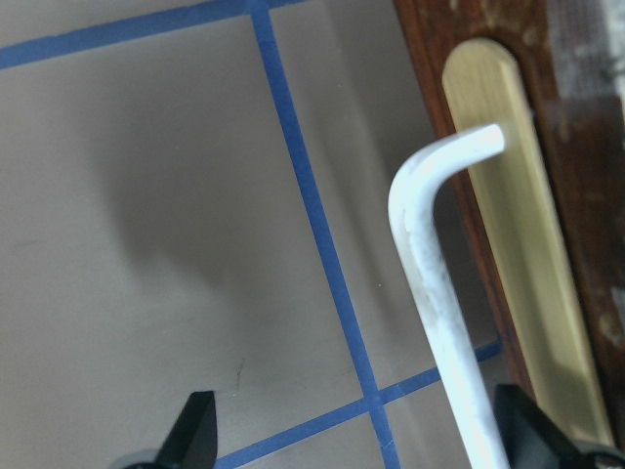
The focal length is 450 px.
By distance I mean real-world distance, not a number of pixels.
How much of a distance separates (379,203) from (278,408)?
0.445 feet

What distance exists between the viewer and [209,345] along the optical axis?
0.25 m

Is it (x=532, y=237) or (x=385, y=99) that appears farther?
(x=385, y=99)

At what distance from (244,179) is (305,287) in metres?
0.07

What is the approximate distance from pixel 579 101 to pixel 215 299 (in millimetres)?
201

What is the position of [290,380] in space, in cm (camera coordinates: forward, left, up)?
(26.9, 1.5, -8.5)

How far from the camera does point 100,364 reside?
0.792 feet

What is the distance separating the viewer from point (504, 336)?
169 mm

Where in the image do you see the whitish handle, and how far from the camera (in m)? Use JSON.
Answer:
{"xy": [429, 284], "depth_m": 0.114}

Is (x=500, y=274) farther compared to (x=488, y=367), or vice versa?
(x=488, y=367)

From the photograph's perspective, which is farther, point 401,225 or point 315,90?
point 315,90

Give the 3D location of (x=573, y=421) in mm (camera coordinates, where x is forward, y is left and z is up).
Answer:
(142, -81, -58)

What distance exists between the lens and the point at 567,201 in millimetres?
114

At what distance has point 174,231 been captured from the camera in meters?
0.24

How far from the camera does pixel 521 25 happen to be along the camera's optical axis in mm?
106

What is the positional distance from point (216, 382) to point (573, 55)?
0.756 ft

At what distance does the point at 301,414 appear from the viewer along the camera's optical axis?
273mm

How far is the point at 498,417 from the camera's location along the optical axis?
141 millimetres
